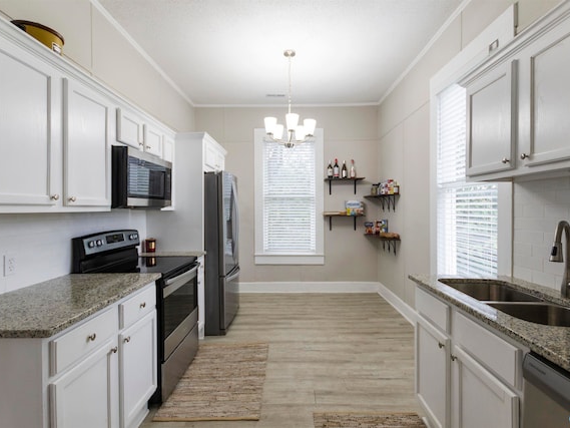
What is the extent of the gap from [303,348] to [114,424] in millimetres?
1817

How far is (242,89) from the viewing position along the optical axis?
4493mm

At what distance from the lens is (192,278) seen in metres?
2.91

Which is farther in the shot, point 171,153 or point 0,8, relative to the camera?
point 171,153

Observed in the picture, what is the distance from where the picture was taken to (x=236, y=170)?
17.0ft

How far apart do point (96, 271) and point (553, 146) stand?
2.85 meters

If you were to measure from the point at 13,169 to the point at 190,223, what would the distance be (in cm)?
204

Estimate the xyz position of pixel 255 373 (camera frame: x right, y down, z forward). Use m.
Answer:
(-0.24, 1.33, 2.67)

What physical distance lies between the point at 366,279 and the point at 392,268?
75cm

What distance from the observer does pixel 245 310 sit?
432 centimetres

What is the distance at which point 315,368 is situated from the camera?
2745 mm

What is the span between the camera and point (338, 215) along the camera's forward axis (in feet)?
16.5

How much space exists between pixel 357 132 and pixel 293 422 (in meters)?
4.23

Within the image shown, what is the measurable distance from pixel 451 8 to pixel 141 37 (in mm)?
2859

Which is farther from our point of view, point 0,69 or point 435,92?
point 435,92

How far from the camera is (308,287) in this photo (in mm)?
5190

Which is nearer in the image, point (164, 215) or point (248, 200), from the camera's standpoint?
point (164, 215)

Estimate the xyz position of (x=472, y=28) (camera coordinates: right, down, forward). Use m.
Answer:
(1.51, -1.49, 2.54)

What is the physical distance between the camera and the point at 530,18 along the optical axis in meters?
1.93

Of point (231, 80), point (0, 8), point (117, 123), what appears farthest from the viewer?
point (231, 80)

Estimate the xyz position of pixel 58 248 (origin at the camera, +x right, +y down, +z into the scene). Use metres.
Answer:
(-1.51, 0.23, 2.15)

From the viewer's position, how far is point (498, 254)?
7.28ft

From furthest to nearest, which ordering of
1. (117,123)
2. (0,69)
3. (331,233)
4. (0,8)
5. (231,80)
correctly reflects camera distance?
(331,233) > (231,80) > (117,123) > (0,8) > (0,69)
